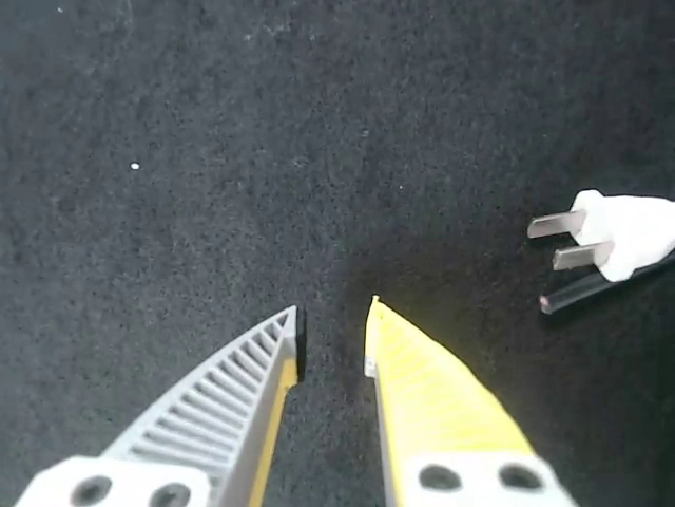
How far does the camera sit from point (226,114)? 0.140 metres
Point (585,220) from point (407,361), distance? 0.063 metres
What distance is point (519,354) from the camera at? 0.139 metres
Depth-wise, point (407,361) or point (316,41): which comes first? point (407,361)
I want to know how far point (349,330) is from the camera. 0.143 metres
